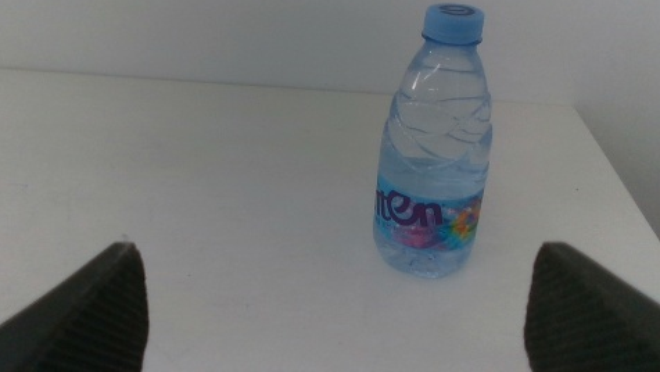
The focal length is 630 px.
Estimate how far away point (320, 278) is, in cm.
38.6
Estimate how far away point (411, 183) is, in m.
0.359
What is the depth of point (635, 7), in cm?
58.5
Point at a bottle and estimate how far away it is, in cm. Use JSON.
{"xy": [438, 129], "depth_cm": 34.6}
